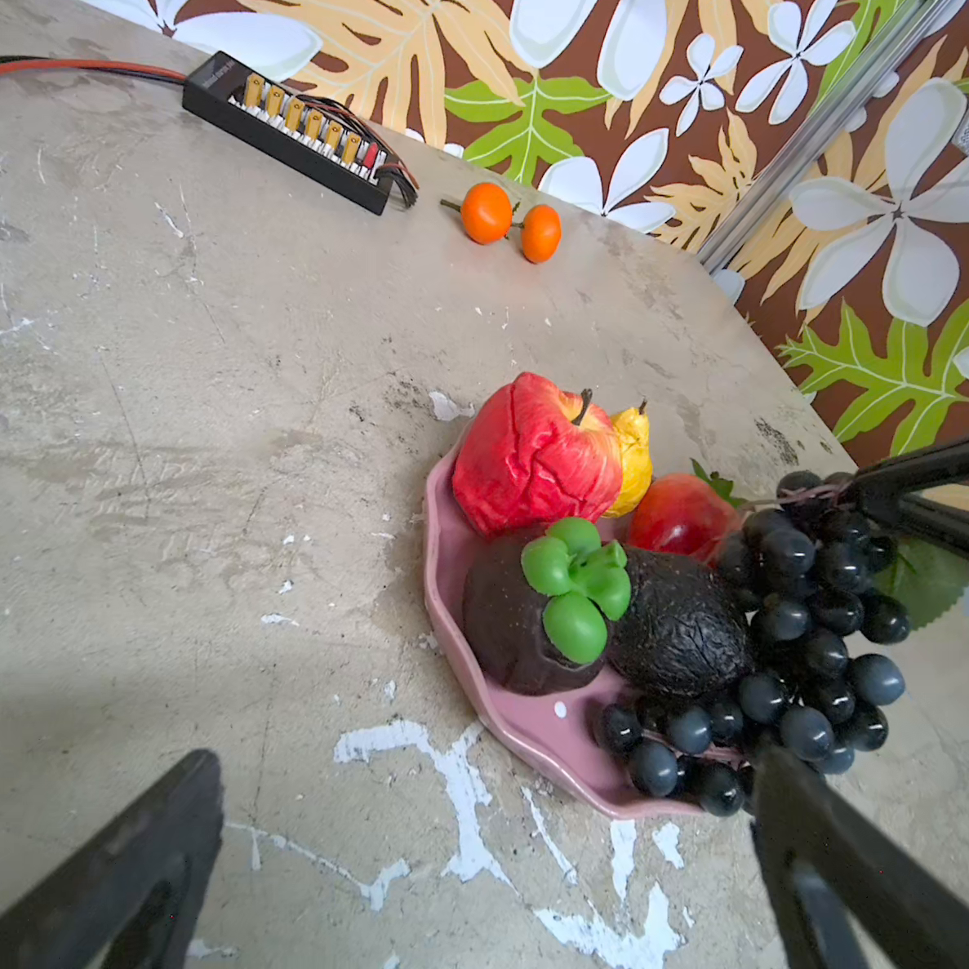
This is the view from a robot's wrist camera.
Out of the red apple at 538,467 and the yellow fruit, which is closer to the end effector? -> the red apple
how far do the fingers have to go forward to get to the fruit bowl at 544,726
Roughly is fine. Don't use digits. -> ninety-two millimetres
Which way should the end effector shift to line up with the fruit bowl, left or right? -> right
how far ahead of the gripper tips is the bumpy dark avocado at 680,637 along its axis
Roughly is fine. Don't use digits. -> one hundred eight millimetres
